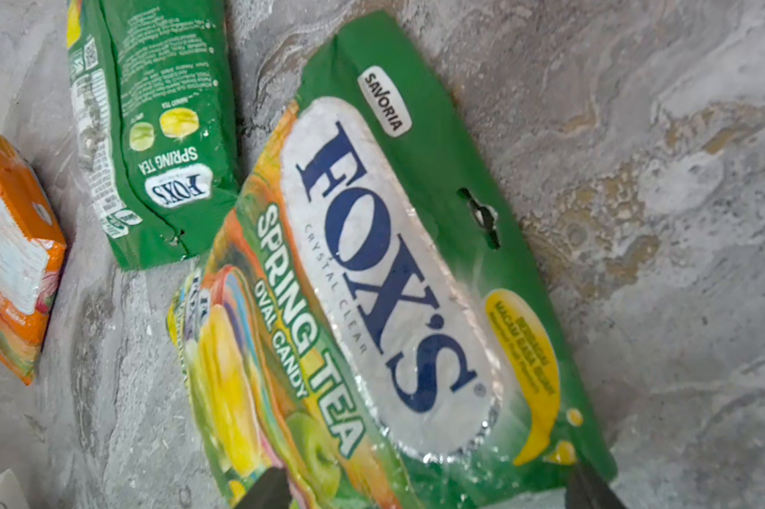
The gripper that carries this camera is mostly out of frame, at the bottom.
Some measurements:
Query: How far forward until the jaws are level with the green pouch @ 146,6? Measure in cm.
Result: 14.6
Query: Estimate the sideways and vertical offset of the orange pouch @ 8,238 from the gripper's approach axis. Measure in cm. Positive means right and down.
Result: [-29.0, 4.9]
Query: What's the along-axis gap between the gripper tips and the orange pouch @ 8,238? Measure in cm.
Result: 20.9
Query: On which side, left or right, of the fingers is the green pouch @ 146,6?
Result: left
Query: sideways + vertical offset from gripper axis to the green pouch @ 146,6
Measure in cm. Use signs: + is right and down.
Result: [-12.1, -8.5]
